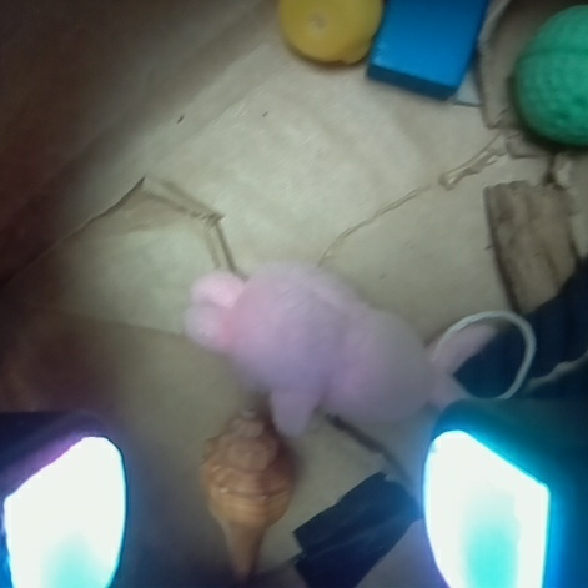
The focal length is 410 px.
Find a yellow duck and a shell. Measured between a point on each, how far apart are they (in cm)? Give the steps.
Yellow duck: pixel (331, 19), depth ≈ 12.6 cm
Shell: pixel (249, 485), depth ≈ 12.3 cm
Gap across the image ≈ 14.7 cm
Depth gap = 12.6 - 12.3 = 0.3 cm
Straight-line distance = sqrt(gap across the image^2 + depth gap^2) = sqrt(14.7^2 + 0.3^2) = 14.7 cm
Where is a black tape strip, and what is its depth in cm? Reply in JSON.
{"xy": [355, 527], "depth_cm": 15.0}
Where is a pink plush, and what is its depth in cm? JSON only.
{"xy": [312, 346], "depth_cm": 11.8}
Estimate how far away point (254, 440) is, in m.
0.128
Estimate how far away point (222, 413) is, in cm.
15.5
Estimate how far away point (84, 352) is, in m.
0.158
